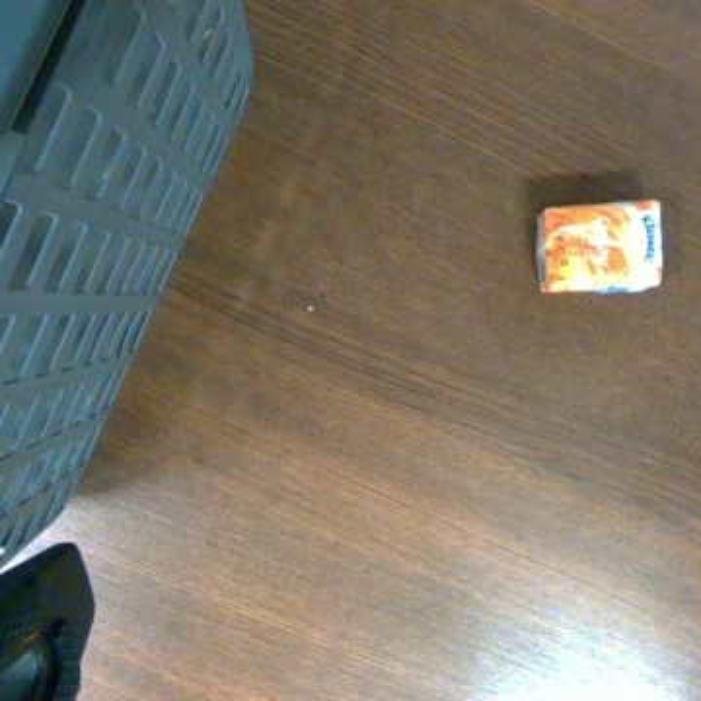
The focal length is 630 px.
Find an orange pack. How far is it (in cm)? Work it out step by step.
Pixel: (600, 248)
Opposite edges: (536, 246), (661, 246)
Apparent span = 661 - 536 = 125 px
Real span: about 7.8 cm
Distance = focal length * real span / apparent span = 630 * 7.8 / 125 = 39.3 cm
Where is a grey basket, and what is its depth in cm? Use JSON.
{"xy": [14, 293], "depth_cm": 20.9}
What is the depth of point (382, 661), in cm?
42.7
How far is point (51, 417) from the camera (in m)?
0.302
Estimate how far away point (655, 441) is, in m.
0.427
